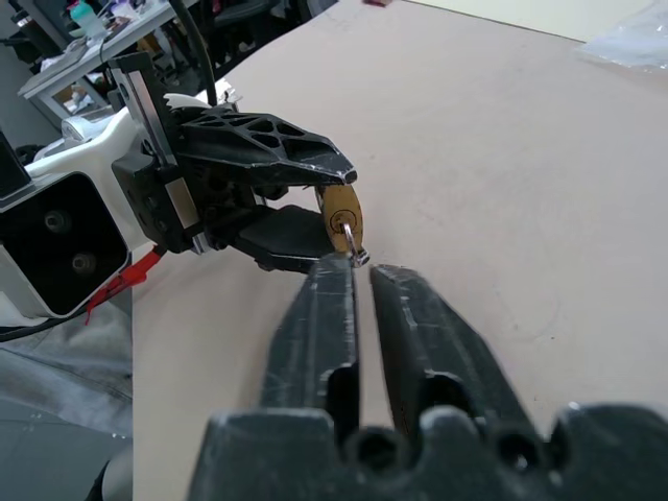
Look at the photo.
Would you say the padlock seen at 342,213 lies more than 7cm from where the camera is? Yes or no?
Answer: Yes
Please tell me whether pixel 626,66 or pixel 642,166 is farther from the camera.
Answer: Pixel 626,66
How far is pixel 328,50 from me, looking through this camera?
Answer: 52.7cm
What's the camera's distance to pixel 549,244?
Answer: 20.4cm
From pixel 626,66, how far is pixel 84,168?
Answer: 32.1cm
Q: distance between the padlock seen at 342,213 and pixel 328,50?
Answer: 44.7cm
